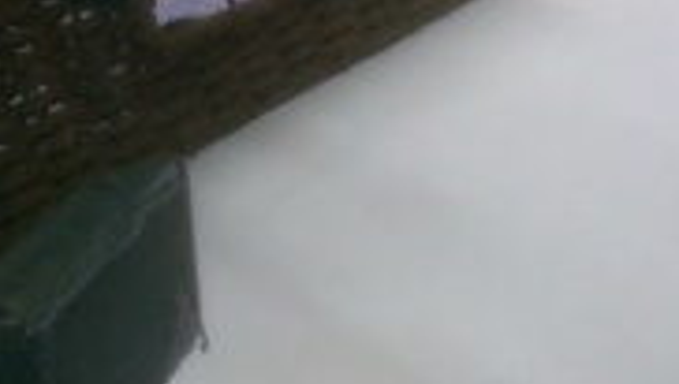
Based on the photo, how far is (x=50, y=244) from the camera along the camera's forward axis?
0.222 ft

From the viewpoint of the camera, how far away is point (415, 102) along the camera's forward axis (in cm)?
40.8

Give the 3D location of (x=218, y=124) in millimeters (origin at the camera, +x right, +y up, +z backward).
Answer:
(-59, 34, -413)

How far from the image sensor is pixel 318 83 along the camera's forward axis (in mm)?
440

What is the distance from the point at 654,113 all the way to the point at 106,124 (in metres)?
0.250

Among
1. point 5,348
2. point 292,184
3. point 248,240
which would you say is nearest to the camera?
point 5,348

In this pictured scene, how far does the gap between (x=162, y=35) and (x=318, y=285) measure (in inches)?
5.42

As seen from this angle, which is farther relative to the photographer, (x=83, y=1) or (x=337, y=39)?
(x=337, y=39)

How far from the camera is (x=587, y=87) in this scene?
390 mm

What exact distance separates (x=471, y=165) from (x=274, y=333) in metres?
0.117

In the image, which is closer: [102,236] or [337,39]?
[102,236]

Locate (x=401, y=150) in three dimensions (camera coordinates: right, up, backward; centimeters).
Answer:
(3.0, 2.0, -37.9)

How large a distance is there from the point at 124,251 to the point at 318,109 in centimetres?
35.6

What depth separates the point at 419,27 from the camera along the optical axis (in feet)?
1.527

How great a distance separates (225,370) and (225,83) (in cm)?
16.0

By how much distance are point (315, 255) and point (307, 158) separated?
2.72 inches

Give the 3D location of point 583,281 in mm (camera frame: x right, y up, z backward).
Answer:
(90, -33, -292)

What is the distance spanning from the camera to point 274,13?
0.403 metres

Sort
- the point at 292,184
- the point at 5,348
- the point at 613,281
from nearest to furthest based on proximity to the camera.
the point at 5,348 < the point at 613,281 < the point at 292,184

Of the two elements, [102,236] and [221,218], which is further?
[221,218]

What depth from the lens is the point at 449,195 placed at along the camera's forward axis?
0.348m

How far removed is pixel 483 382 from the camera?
0.269 meters

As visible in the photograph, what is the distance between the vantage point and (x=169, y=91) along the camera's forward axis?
0.389m
